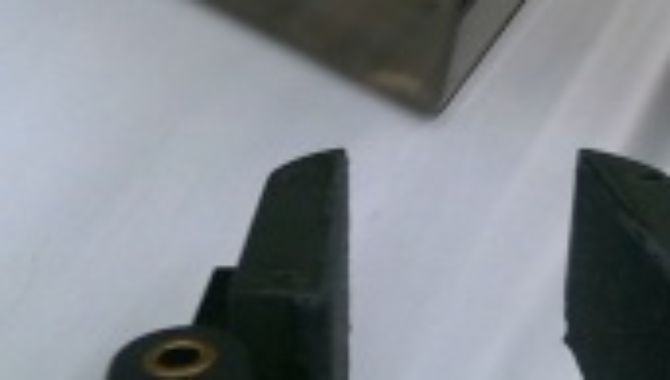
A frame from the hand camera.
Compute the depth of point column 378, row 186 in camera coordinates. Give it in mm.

196 millimeters

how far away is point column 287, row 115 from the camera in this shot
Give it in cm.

20.7 centimeters

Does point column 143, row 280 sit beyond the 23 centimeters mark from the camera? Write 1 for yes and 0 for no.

0

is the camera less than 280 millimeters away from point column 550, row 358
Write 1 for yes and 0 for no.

1

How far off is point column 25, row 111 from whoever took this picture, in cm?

20.4 centimeters

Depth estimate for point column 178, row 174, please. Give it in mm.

196 millimeters

